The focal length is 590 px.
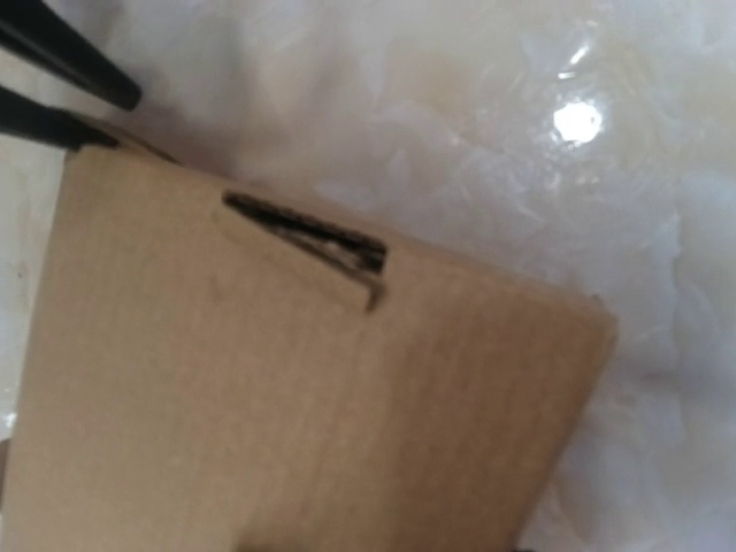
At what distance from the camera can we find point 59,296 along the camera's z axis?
10.8 cm

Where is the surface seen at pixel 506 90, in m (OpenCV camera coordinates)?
(0.036, -0.047, 0.142)

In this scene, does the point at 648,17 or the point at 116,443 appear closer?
the point at 116,443

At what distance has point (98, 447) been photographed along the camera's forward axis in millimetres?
105

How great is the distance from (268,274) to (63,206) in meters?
0.048

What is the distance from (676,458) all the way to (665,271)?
4.6 cm

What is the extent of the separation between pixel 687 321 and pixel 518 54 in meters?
0.078

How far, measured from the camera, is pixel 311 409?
0.091 m

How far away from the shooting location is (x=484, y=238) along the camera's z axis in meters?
0.144

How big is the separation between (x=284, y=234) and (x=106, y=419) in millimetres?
51

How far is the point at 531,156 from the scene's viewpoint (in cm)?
14.1

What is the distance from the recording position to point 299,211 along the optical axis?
93mm

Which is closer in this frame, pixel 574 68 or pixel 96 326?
pixel 96 326

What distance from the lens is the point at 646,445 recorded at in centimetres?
13.2

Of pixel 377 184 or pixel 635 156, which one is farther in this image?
pixel 377 184

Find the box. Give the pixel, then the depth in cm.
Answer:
(289, 390), 9.2 cm

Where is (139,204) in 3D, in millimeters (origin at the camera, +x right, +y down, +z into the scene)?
(-40, -13, 102)

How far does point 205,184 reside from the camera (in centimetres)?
9.7
